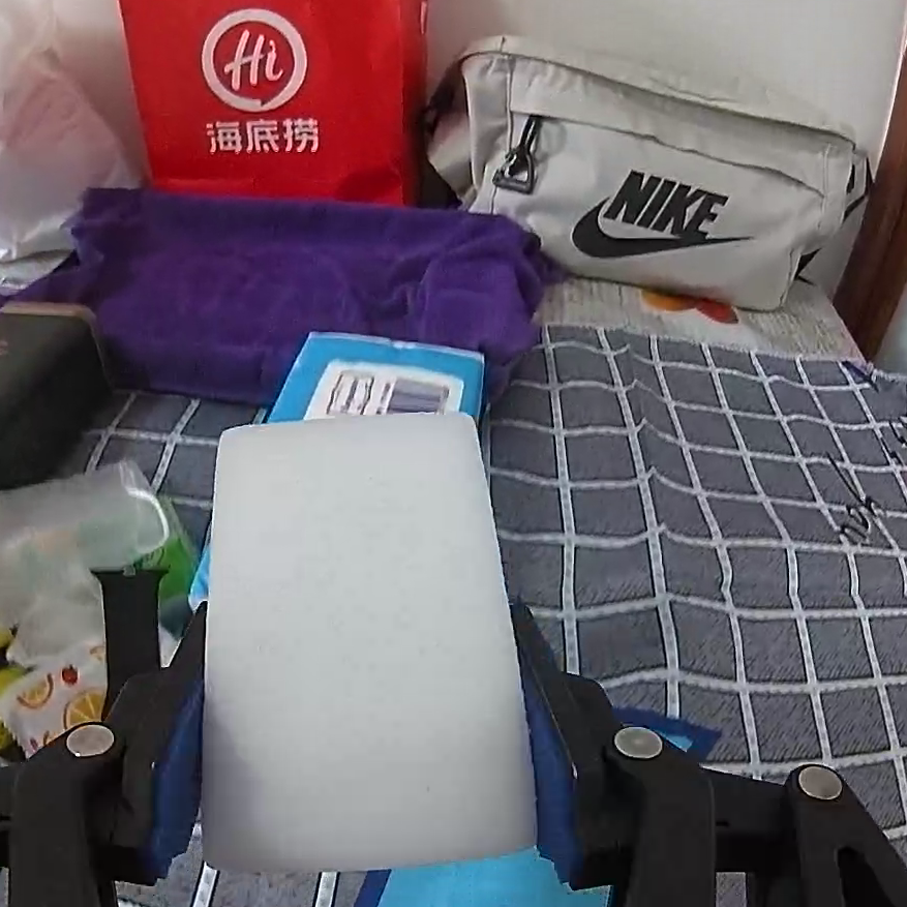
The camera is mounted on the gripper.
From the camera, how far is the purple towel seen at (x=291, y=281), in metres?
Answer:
~0.452 m.
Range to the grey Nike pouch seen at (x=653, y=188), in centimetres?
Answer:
~40.5 cm.
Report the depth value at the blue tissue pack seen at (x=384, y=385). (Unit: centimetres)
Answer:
~28.4 cm.
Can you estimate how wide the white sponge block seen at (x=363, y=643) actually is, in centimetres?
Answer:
~5.0 cm.
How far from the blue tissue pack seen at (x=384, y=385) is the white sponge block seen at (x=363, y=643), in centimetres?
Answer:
~19.7 cm.
